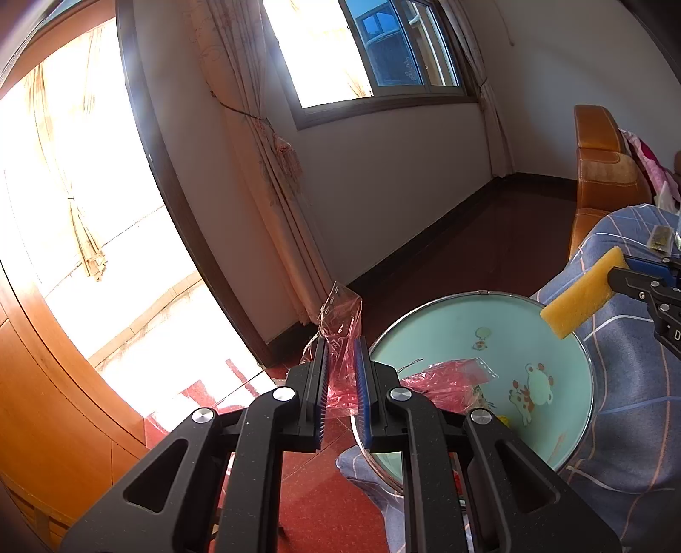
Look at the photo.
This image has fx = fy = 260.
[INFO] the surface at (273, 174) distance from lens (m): 0.79
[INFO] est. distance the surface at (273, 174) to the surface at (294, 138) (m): 0.25
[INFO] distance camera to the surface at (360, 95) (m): 1.12
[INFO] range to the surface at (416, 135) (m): 1.34
